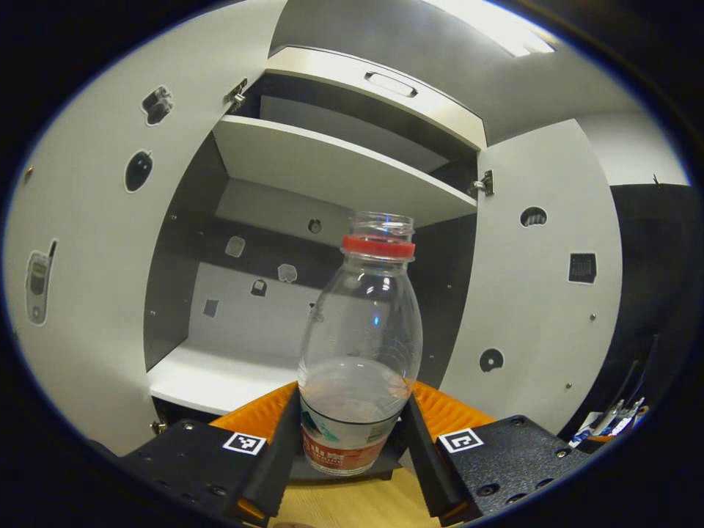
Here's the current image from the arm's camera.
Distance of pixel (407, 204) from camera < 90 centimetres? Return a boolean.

true

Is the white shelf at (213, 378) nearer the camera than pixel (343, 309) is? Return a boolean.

false

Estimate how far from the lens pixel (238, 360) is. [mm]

416 millimetres

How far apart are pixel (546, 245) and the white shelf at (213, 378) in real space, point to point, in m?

0.565 metres

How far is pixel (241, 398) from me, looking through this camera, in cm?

27.2 centimetres

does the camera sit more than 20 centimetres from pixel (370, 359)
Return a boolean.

false

